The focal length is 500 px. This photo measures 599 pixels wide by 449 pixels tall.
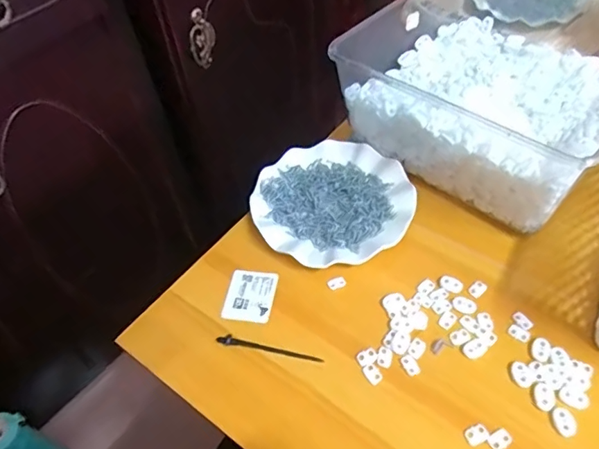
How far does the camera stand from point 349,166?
2.030 feet

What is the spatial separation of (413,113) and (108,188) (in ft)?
1.675

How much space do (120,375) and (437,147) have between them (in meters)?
0.797

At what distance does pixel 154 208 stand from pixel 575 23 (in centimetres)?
75.6

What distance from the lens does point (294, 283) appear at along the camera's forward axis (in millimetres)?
532

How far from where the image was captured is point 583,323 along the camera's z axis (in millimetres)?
475

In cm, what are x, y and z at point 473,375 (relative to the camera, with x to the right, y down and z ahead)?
(15.6, 13.6, 44.8)

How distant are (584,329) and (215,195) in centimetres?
68.7

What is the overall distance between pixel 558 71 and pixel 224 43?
49.5 centimetres

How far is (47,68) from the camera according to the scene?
61.8cm

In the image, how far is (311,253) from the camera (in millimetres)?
529

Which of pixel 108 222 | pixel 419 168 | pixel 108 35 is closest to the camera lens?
pixel 419 168

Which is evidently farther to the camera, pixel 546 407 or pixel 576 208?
pixel 576 208

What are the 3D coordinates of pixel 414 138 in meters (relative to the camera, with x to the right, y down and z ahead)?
(0.130, -0.097, 0.562)

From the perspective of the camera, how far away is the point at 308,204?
0.581 meters

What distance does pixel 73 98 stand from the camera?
68.1 centimetres

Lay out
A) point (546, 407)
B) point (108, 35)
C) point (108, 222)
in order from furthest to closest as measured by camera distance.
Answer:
point (108, 222), point (108, 35), point (546, 407)

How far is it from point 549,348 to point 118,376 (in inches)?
32.98

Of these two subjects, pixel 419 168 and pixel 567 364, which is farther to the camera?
pixel 419 168

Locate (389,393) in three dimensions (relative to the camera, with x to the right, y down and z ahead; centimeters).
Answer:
(8.1, 15.3, 44.9)

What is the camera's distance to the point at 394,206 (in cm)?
56.7

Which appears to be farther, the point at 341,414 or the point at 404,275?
the point at 404,275

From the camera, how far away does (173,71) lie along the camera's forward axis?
2.553 feet
